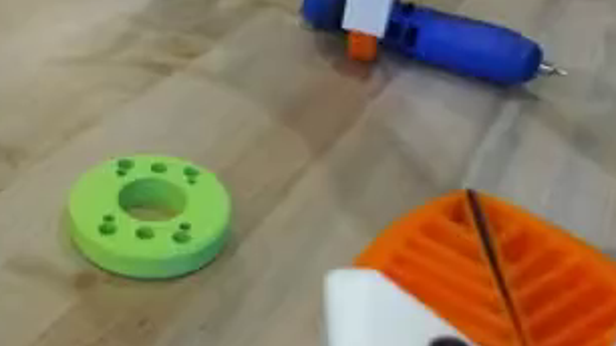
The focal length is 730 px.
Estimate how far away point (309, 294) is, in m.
0.39
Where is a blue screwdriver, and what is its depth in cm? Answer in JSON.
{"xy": [468, 47], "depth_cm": 59.2}
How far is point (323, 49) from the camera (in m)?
0.62
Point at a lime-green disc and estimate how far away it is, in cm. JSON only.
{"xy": [145, 200], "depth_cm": 41.5}
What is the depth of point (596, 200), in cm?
50.6
